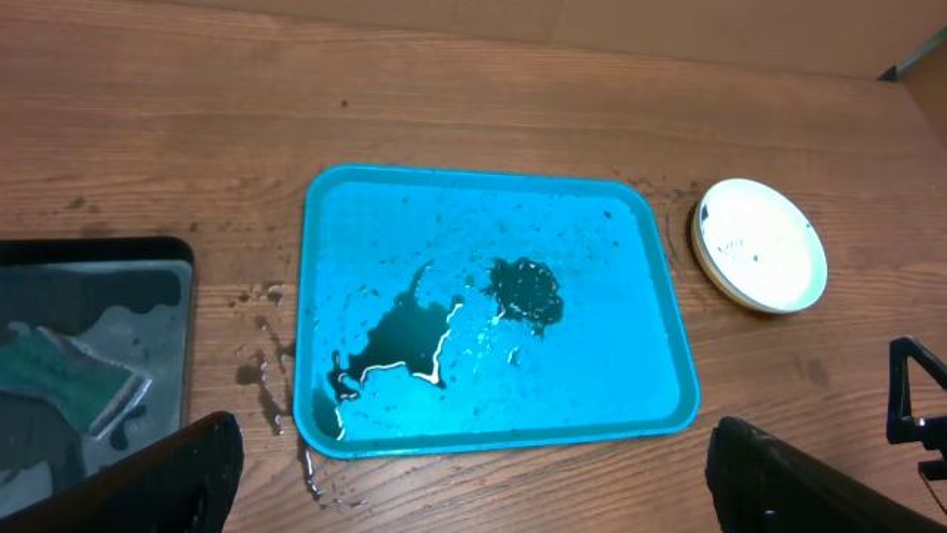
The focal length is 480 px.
What's the depth of the tray at pixel (491,338) in this frame?
(1) 50 centimeters (2) 23 centimeters
-> 1
I'm curious how wide the tray at pixel (491,338) is.
(1) 75 centimeters (2) 41 centimeters
-> 2
